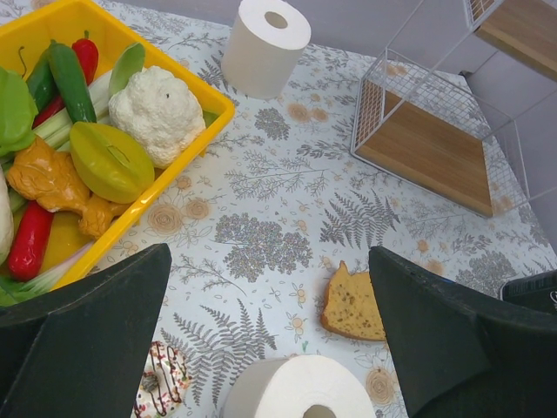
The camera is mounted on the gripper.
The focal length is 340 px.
Q1. Looking at this photo, what's the depth of the white roll seen at (271, 32)? In inches, please. Just the number.
A1. 18.2

Q2. Is the bread slice seen at (351, 313) right of the gripper or left of it?
A2. right

Q3. The cauliflower seen at (155, 109), left or right of the fingertips, and how much? In inches, please. Just the number. Positive means right.
A3. -4.8

Q4. how far the yellow tray seen at (63, 21) from gripper fingers
In inches, please. Just the number.
A4. 17.3

Q5. How far must the jaws travel forward to reach the level of the bread slice seen at (351, 313)? In inches, please. Just the number.
A5. 3.5

Q6. how far left-right is the sprinkled donut seen at (165, 380) relative to the hand
In inches, please. Just the number. Count right as positive.
A6. -3.7

Q7. 20 inches forward along the gripper axis — would that still leave it short of the cauliflower seen at (155, 109)?
A7. no

